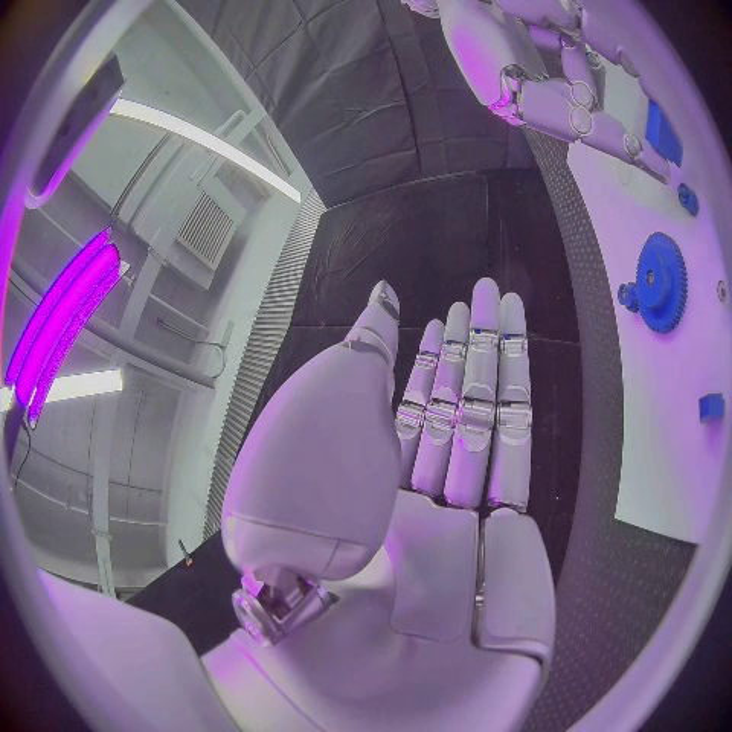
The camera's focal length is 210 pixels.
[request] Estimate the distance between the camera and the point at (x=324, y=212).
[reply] around 1.34 m
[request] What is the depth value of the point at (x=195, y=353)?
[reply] around 1.64 m
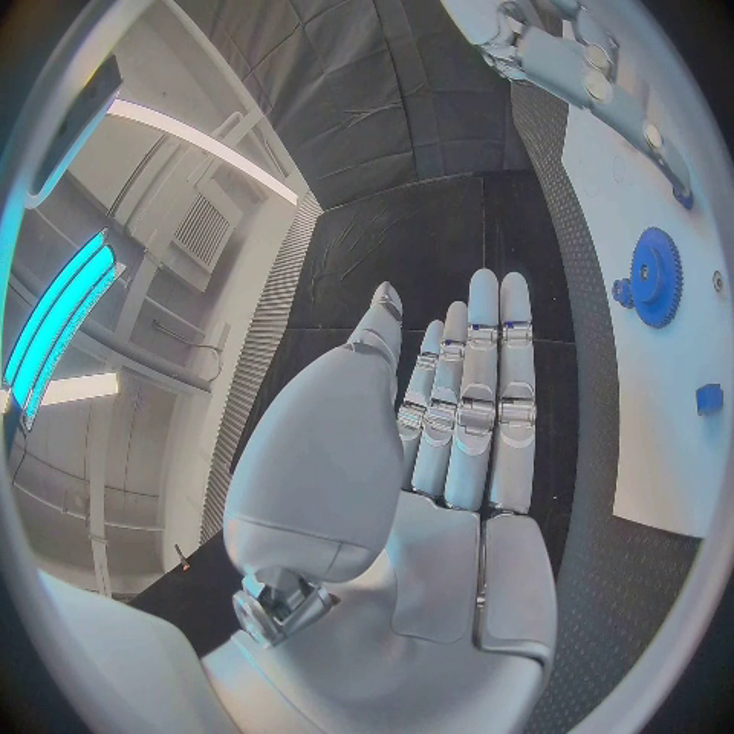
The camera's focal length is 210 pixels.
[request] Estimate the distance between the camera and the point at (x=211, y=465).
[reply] around 1.08 m
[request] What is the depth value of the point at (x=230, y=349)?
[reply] around 1.34 m
